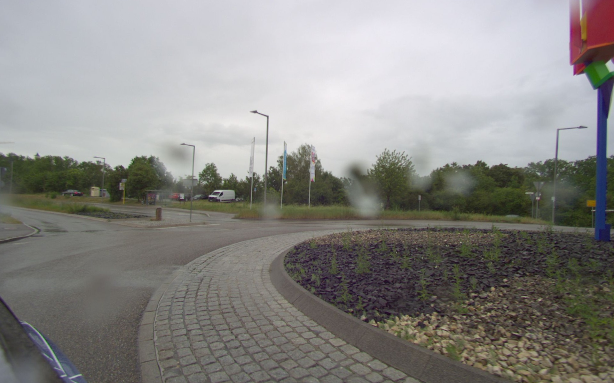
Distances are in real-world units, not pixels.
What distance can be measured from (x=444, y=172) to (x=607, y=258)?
6894cm

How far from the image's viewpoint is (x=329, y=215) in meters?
24.8

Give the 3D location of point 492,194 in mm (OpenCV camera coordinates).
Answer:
(32069, 677, 53706)

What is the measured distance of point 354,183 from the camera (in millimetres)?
60426

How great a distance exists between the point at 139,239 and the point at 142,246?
2100 mm

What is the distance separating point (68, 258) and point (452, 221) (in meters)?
23.6

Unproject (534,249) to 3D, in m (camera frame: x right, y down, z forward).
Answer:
(4.95, 1.22, 6.81)

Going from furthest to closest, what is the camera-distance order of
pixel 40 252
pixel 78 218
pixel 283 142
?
pixel 283 142
pixel 78 218
pixel 40 252

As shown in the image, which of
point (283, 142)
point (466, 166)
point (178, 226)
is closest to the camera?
point (178, 226)

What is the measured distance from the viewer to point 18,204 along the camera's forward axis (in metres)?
43.3

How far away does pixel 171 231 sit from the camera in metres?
15.3

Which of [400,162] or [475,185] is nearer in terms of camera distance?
[400,162]

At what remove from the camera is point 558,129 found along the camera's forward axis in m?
27.4

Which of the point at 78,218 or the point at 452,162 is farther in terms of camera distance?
the point at 452,162

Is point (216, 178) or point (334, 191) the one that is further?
point (334, 191)

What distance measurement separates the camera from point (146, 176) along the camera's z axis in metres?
54.3

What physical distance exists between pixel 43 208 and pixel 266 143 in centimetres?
2749

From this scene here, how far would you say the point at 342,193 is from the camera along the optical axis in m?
61.8

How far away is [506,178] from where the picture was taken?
70.6m

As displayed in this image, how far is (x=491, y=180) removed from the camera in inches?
2469

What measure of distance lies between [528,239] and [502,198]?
2029 inches

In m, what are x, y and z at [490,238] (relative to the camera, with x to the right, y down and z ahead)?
(5.12, 1.27, 8.67)

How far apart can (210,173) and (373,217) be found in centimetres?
4186
